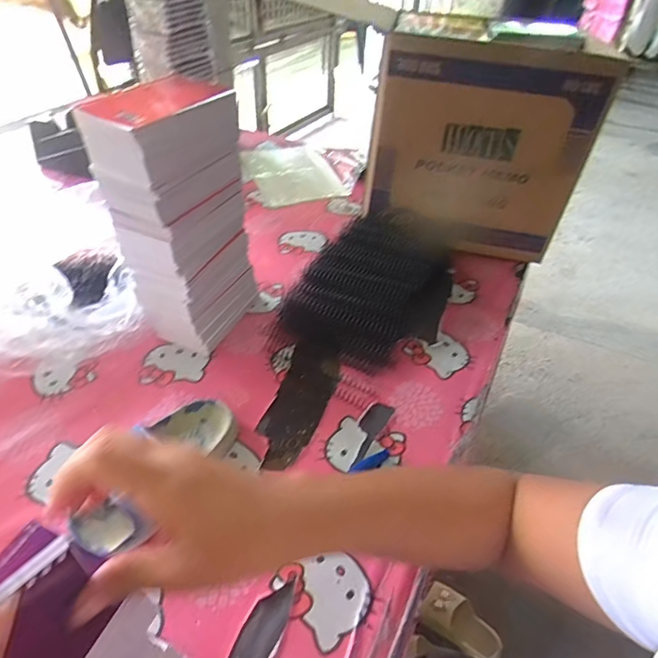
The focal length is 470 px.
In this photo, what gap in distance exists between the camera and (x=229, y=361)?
589mm

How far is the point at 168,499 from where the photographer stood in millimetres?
227

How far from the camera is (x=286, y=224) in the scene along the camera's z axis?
0.829 metres

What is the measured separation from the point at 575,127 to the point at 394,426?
0.477 metres

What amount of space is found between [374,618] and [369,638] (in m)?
0.015

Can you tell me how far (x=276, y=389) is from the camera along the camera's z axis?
554 millimetres

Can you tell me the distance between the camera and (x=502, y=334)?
631 mm

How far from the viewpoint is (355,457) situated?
1.624 ft

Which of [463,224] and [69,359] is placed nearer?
[69,359]

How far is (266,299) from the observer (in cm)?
68.1

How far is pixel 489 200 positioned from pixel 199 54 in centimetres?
69.4

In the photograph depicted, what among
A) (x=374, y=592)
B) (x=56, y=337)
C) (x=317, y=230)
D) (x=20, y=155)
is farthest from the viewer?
(x=20, y=155)

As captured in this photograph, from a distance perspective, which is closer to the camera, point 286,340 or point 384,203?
point 286,340

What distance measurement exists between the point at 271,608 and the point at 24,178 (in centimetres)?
97.1

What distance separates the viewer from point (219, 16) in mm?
2078

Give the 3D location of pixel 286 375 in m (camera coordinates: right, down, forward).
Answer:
(-0.052, 0.057, 0.576)

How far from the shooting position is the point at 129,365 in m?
0.577

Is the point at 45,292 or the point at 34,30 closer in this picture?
the point at 45,292

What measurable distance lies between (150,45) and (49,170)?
326 millimetres

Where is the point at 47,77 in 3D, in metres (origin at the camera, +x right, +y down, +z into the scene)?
(-1.062, -0.950, 1.764)

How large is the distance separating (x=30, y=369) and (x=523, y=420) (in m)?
1.547

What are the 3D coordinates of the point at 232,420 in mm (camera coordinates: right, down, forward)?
(-104, 98, 503)

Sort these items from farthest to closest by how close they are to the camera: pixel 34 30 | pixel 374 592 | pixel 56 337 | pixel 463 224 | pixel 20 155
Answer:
pixel 34 30 → pixel 20 155 → pixel 463 224 → pixel 56 337 → pixel 374 592
